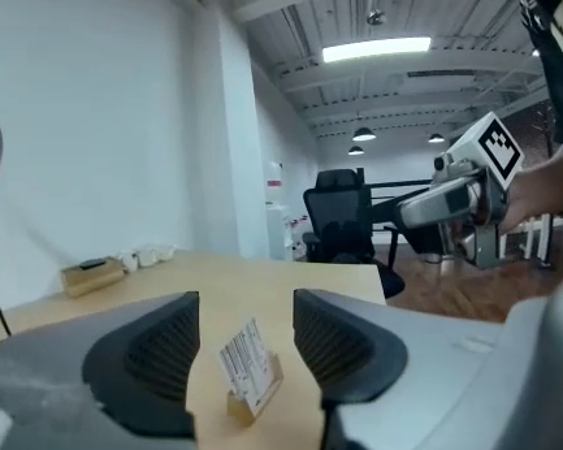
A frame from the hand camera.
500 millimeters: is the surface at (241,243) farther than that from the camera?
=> Yes
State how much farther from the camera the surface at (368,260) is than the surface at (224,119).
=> 249 millimeters
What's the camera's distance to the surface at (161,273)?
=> 709 millimeters
